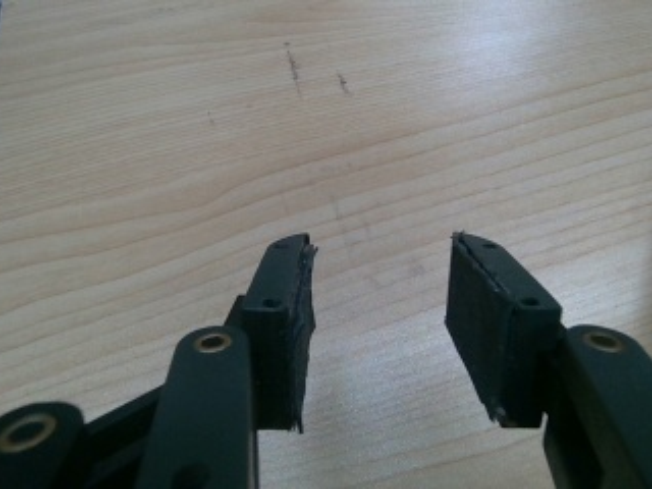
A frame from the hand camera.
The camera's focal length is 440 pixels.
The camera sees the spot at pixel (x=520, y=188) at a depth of 17 cm.
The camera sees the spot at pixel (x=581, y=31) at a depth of 21 cm.
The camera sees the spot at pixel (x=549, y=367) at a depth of 7 cm.
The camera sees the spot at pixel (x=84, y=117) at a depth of 21 cm.
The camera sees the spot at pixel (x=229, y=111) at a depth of 20 cm.
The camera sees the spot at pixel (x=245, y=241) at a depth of 17 cm.
